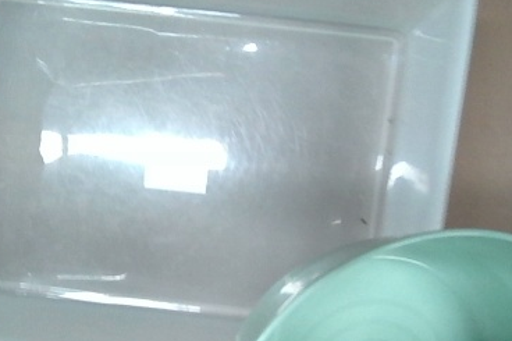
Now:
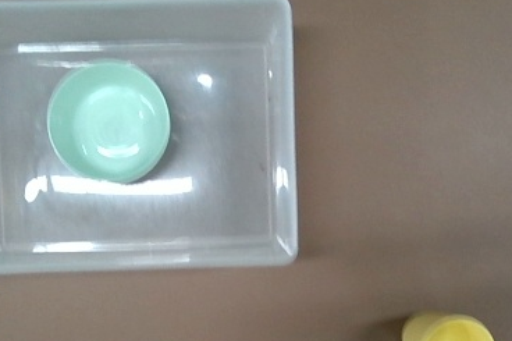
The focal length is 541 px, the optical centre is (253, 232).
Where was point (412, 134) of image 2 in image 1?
out of view
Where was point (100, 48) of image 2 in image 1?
[153, 10]
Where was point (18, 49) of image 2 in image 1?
out of view
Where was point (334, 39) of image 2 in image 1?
[501, 42]
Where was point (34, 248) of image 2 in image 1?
[21, 286]
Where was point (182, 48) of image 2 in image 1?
[272, 25]
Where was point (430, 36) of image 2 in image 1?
out of view
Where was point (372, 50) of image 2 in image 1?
out of view
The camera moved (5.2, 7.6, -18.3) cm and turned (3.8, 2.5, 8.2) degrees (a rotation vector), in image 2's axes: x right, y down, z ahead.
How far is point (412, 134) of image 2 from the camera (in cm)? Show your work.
In image 1: out of view, so can't triangulate
Estimated depth ≈ 58.4 cm
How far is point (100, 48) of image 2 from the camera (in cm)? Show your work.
In image 1: (153, 10)
Lens distortion: small
With the camera's turn undone = (153, 10) rotated by (-3.8, -2.5, -8.2) degrees = (103, 67)
Shift in y = 67 − 48 = 19 px
Pixels from centre = 67 − 232 = -165 px
Depth = (focal length × move down − pixels from centre × move ahead) / shift = (541 × 7.6 − (-165) × (-18.3)) / 19 = (4111.6 − 3019.5) / 19 = 1092.1 / 19 = 57.5 cm
